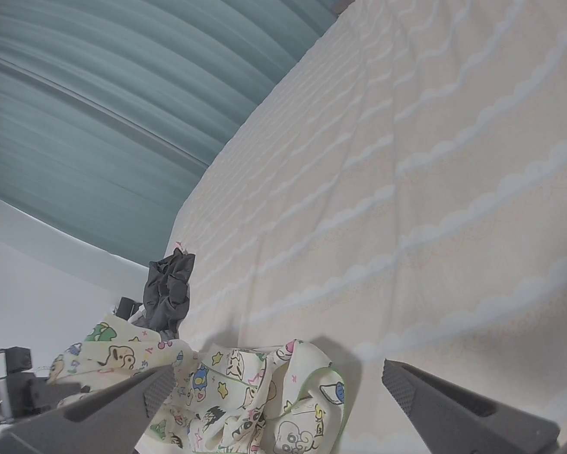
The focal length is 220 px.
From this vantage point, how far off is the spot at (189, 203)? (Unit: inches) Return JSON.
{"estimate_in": 53.2}

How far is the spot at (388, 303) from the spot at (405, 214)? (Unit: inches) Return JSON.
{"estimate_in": 3.4}

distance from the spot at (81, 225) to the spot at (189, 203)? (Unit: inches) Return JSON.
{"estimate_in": 62.0}

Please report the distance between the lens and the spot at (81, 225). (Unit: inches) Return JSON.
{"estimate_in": 72.0}

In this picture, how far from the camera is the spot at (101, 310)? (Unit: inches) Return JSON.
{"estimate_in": 72.9}

